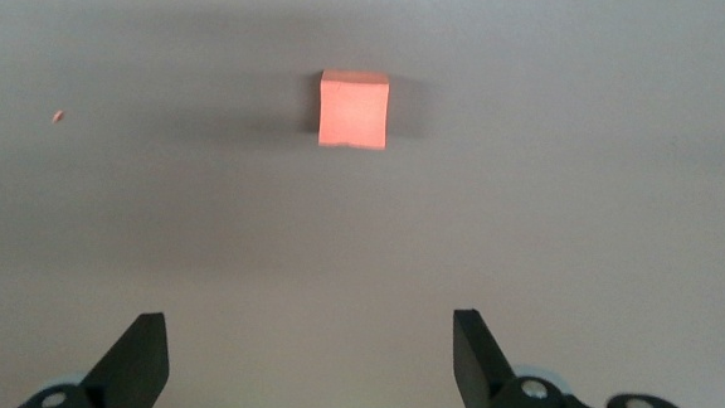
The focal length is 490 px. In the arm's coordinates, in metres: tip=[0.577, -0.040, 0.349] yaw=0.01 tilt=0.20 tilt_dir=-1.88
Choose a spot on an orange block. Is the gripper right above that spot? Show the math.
Orange block: pixel (353, 108)
Going straight down, the gripper lands at: (347, 109)
Gap right in the image ≈ 0.005 m
Gap up in the image ≈ 0.001 m
Image right, in the arm's axes = (cos(yaw), sin(yaw)) = (cos(0.01), sin(0.01)) = (1.000, 0.010)
Image up, in the arm's axes = (-sin(yaw), cos(yaw)) = (-0.010, 1.000)
Move = gap right × image right + gap up × image up = 0.005 × (1.000, 0.010) + 0.001 × (-0.010, 1.000) = (0.005, 0.001) m
New position = tip + move = (0.577, -0.040) + (0.005, 0.001) = (0.582, -0.039) m
Distance to move = √(0.005² + 0.001²) = 0.005 m
Lined up (within 0.02 m)? 0.005 < 0.02, so yes
